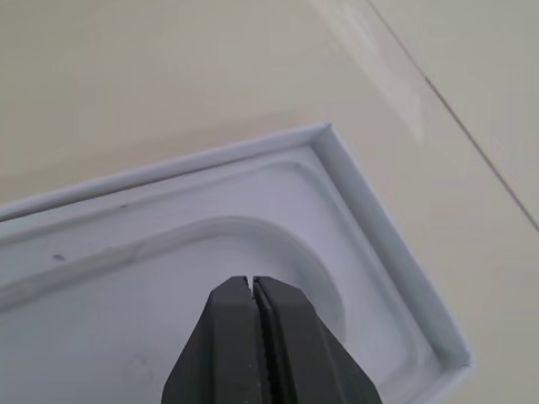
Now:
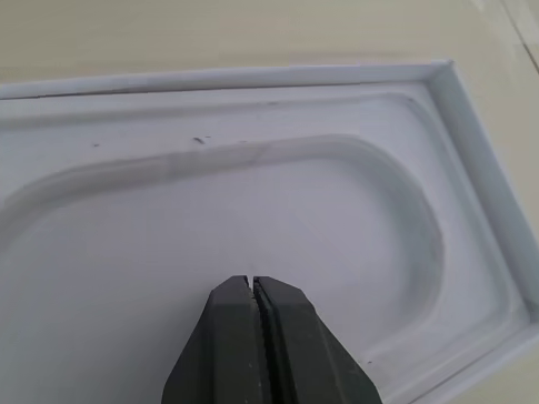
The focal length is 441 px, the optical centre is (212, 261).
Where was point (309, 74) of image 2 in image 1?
[189, 161]
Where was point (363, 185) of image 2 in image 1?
[255, 262]
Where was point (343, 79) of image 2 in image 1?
[226, 157]
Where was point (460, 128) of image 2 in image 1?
[354, 182]
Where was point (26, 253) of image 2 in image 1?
out of view
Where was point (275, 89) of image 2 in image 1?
[151, 183]
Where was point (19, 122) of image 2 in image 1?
out of view
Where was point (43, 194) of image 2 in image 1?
out of view
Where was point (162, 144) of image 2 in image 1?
[31, 267]
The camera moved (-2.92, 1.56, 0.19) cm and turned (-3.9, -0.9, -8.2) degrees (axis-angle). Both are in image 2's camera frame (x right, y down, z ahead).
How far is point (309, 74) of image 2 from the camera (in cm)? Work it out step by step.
Match in image 1: (189, 161)
Lens distortion: small
Without the rotation = (189, 161) rotated by (3.9, 0.9, 8.2) degrees = (212, 127)
Shift in x = 212 − 309 = -97 px
Pixels from centre = 212 − 212 = 0 px
Depth = (focal length × move right − pixels from centre × move ahead) / shift = (441 × (-2.92) − 0 × 0.19) / (-97) = (-1287.72 − 0) / (-97) = -1287.72 / (-97) = 13.3 cm
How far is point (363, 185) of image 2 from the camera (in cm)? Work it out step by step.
Match in image 1: (255, 262)
Lens distortion: small
Without the rotation = (255, 262) rotated by (3.9, 0.9, 8.2) degrees = (264, 239)
Shift in x = 264 − 363 = -99 px
Pixels from centre = 264 − 212 = 52 px
Depth = (focal length × move right − pixels from centre × move ahead) / shift = (441 × (-2.92) − 52 × 0.19) / (-99) = (-1287.72 − 9.88) / (-99) = -1297.6 / (-99) = 13.1 cm
